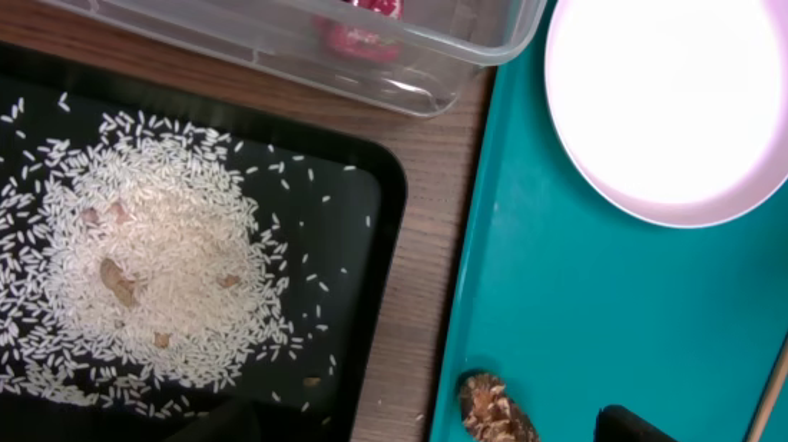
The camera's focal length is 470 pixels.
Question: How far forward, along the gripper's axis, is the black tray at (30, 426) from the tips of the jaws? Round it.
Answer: 11 centimetres.

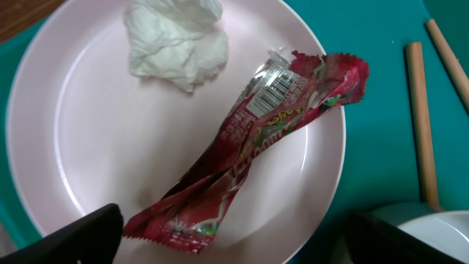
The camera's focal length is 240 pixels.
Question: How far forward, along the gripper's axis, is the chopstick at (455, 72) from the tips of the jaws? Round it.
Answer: 7 centimetres.

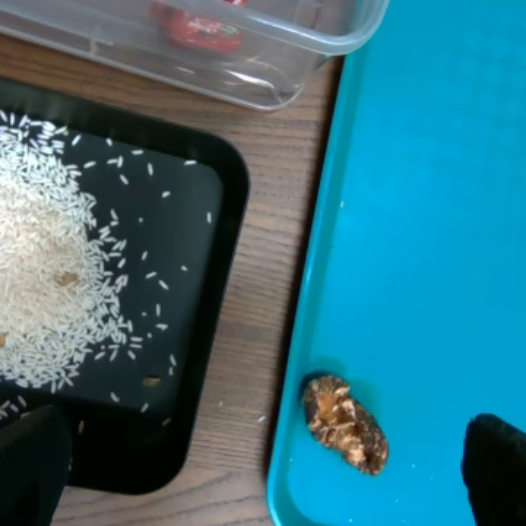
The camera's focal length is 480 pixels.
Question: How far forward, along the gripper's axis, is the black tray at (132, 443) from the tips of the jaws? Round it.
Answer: 13 centimetres.

